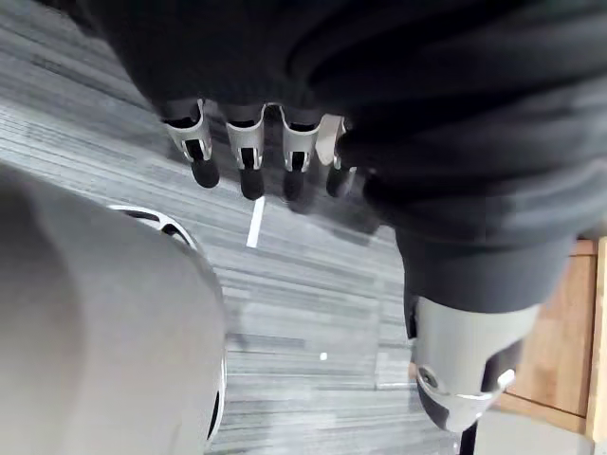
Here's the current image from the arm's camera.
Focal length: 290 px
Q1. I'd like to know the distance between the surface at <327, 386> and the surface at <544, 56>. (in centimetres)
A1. Approx. 77.5 centimeters.

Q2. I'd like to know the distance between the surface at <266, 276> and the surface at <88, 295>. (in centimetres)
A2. Approx. 50.7 centimeters.

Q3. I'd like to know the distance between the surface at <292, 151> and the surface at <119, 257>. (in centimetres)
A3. Approx. 10.5 centimeters.

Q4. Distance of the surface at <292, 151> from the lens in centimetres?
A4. Approx. 16.4 centimeters.

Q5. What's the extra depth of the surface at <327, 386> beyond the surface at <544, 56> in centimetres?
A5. Approx. 66.6 centimeters.

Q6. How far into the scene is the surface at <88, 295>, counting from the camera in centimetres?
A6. Approx. 12.1 centimeters.

